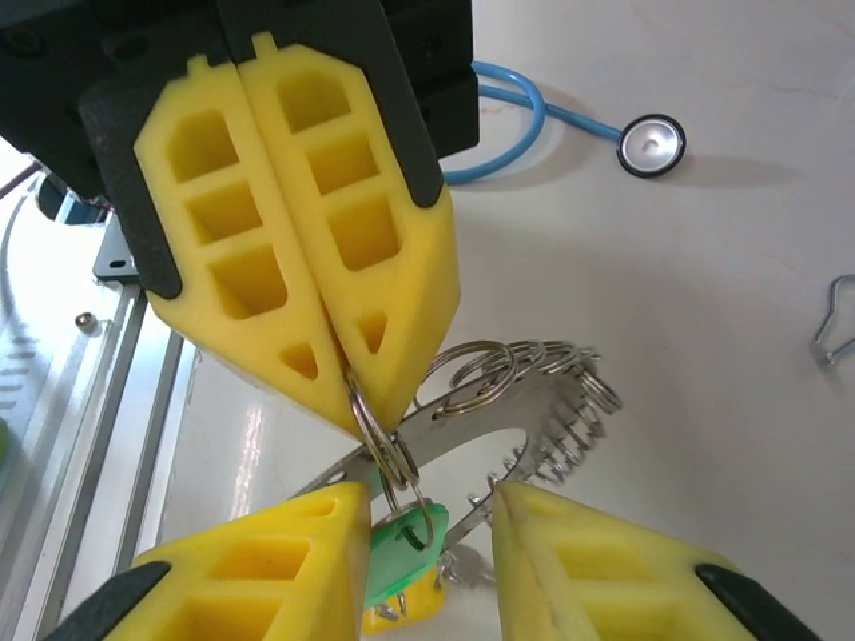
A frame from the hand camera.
(1) Tap the green key at (400, 554) on its right side, camera view. Does the green key at (400, 554) end up farther or closer, relative to the blue stethoscope at (540, 114)?
Solution: farther
(2) Suppose someone exchanges the positions of the blue stethoscope at (540, 114) and the yellow key at (408, 614); where would the yellow key at (408, 614) sit relative to the blue stethoscope at (540, 114) in the photo, right or left?
Solution: right
(3) Suppose a depth sensor read the blue stethoscope at (540, 114) as exactly as far away as the green key at (400, 554), and the reading for the green key at (400, 554) was accurate. Was the reading for the blue stethoscope at (540, 114) too low or too high?
Solution: too low
(4) Which of the blue stethoscope at (540, 114) or the green key at (400, 554) has the larger y coordinate if y increases upward in the image?
Solution: the blue stethoscope
(5) If this were one lens of a stereo pair, which would show the larger disparity between left and right images: the green key at (400, 554) or the yellow key at (408, 614)?
Solution: the green key
